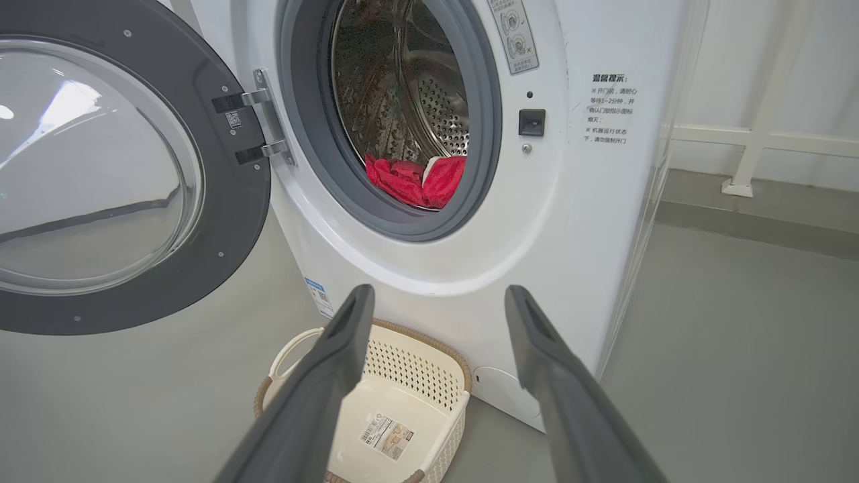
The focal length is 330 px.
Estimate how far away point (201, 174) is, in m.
0.433
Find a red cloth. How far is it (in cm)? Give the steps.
Pixel: (394, 175)
Endpoints: (414, 204), (415, 163)
Apparent size = sqrt((415 - 414)**2 + (204 - 163)**2) = 41 px
True size ~ 6.1 cm
Depth = focal length * true size / apparent size = 330 * 6.1 / 41 = 49.1 cm
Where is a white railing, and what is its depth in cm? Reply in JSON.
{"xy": [755, 138], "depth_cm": 73.2}
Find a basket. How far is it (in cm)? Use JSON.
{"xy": [400, 420], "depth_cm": 52.2}
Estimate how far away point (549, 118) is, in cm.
25.9
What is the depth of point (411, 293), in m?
0.476
